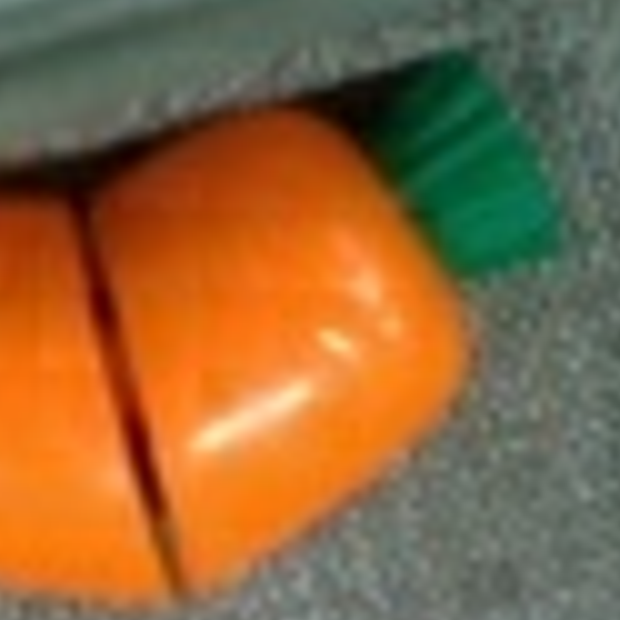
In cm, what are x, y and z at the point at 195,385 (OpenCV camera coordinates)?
(-0.9, 0.6, 12.2)

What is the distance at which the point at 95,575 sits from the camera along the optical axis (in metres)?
0.128

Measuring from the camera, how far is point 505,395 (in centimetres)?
15.8

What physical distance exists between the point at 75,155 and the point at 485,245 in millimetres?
37

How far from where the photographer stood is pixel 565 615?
16.4 centimetres

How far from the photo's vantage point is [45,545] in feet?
0.413

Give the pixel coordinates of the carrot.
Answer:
(125, 375)

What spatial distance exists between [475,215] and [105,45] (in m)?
0.041

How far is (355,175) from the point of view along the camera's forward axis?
4.94 inches

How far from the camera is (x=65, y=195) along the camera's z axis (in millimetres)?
133

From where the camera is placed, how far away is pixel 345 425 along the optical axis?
0.413 ft

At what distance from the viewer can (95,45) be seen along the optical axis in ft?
0.322

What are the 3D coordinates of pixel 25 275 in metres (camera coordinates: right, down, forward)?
(-0.023, -0.003, 0.124)
